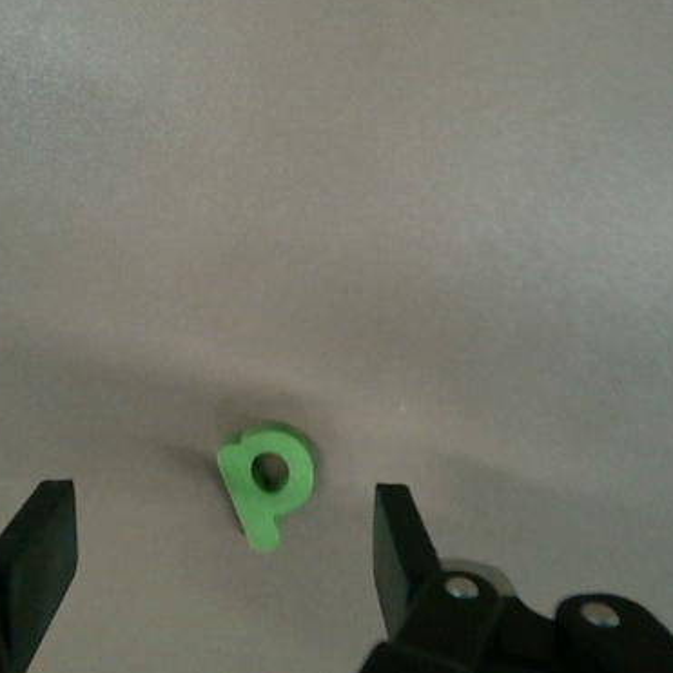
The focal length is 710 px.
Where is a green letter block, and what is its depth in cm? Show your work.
Location: (258, 501)
Opposite edges: (232, 501), (313, 469)
Apparent size = sqrt((313 - 232)^2 + (501 - 469)^2) = 87 px
Actual size ≈ 2.4 cm
Depth = focal length * actual size / apparent size = 710 * 2.4 / 87 = 19.6 cm
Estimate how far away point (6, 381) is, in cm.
19.3
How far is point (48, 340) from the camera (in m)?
0.192
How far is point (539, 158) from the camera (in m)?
0.184
